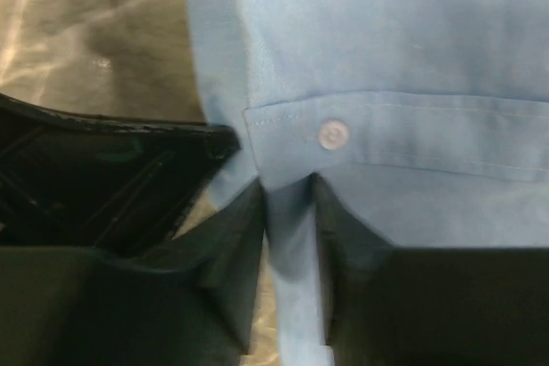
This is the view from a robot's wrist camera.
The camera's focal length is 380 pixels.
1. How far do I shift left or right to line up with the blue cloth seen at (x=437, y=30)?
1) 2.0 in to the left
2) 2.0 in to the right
2
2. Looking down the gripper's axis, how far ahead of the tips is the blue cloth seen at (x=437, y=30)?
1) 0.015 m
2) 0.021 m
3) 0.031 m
3
